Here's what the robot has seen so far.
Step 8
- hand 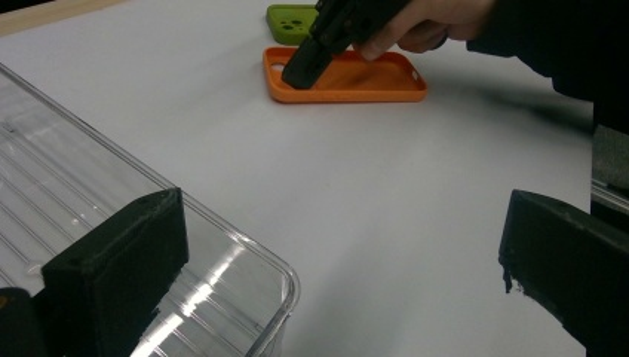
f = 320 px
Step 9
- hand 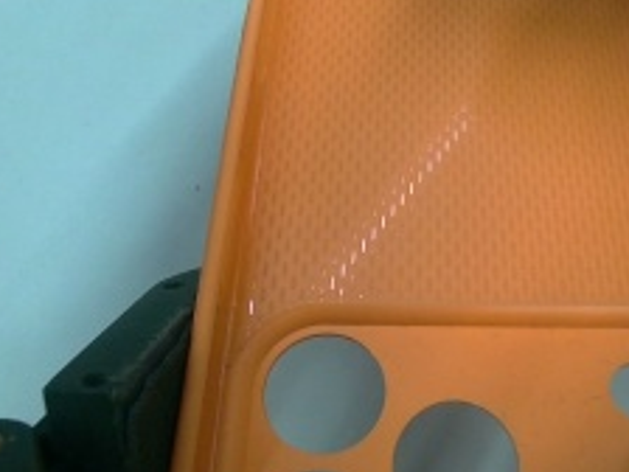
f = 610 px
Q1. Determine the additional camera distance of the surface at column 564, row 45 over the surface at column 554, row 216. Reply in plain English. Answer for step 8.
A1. About 193 millimetres further away.

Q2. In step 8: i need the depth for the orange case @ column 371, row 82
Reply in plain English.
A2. 320 millimetres.

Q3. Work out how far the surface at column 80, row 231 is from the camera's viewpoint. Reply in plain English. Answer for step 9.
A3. It's about 186 millimetres away.

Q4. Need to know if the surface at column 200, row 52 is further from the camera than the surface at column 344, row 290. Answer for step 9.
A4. Yes.

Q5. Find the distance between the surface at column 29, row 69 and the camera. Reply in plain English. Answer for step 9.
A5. Roughly 209 millimetres from the viewpoint.

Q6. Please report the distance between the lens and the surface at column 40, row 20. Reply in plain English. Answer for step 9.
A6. It's roughly 216 millimetres from the lens.

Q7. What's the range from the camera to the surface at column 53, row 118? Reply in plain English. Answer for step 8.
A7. It's 236 millimetres away.

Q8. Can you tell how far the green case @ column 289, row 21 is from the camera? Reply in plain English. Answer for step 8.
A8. The depth is 363 millimetres.

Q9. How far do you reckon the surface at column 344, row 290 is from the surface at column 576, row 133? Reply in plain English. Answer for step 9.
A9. Just about 41 millimetres.

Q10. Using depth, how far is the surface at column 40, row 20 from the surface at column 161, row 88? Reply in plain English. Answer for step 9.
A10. Close to 49 millimetres.

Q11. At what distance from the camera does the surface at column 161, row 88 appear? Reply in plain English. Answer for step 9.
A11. 201 millimetres from the camera.

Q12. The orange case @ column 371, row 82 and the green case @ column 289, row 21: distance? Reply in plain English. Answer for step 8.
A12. About 125 millimetres.

